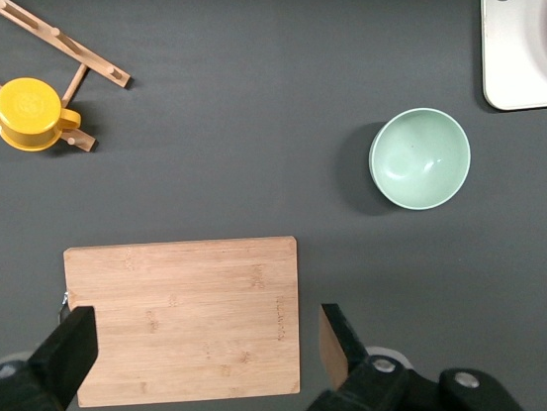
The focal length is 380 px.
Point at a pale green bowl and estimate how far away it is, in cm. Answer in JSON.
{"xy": [420, 151], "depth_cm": 54.9}
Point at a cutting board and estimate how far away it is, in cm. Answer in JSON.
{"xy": [198, 316], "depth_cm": 55.7}
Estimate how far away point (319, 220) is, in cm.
56.2
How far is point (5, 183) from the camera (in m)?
0.541
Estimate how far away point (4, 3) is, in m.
0.391
